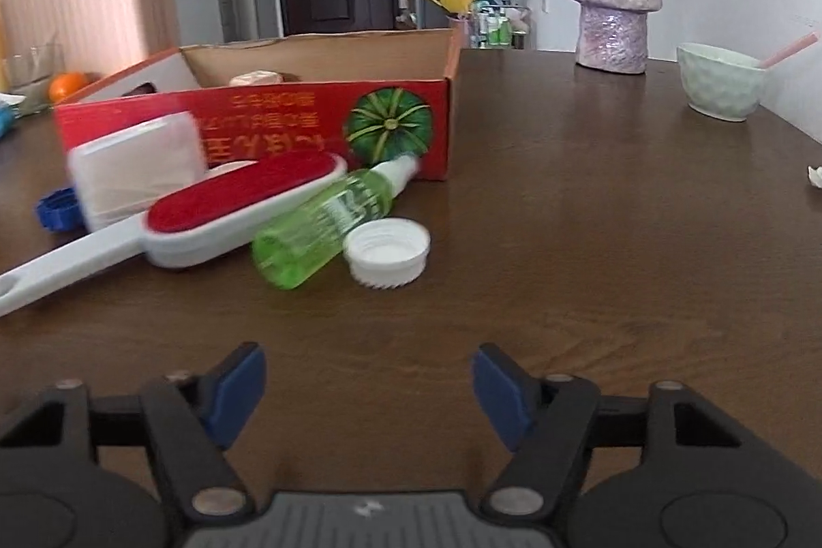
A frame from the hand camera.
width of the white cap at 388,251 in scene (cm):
4.0
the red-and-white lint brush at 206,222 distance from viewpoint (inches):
10.0
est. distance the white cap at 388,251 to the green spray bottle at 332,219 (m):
0.033
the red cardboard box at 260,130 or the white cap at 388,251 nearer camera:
white cap
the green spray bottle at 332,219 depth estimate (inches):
9.7
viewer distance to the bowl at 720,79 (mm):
409
